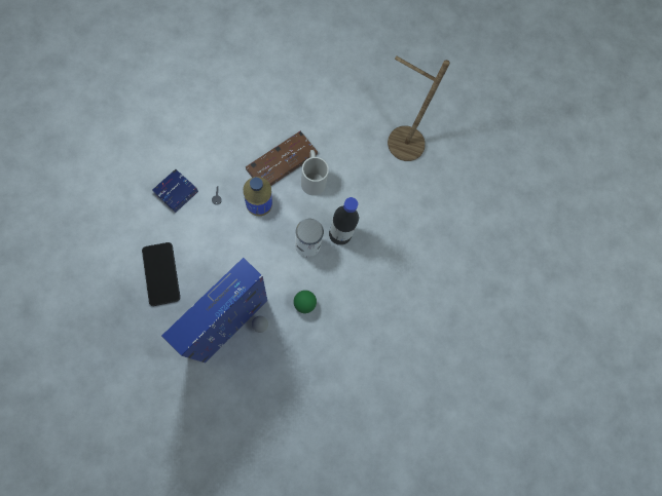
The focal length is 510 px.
What is the Euclidean distance between the can at pixel column 308, row 237 and the box at pixel column 282, row 159? Round it.
Approximately 1 foot
Tell me how far into the scene the can at pixel column 308, row 237 sits, measured from the camera. Round it.
Approximately 4 feet
please estimate depth for the bottle at pixel column 344, row 222
Round it.
Approximately 4 feet
9 feet — is pixel column 298, row 150 closer than that to the camera? Return a boolean.
True
Depth reading at pixel column 242, row 266? Round it.
Approximately 3 feet
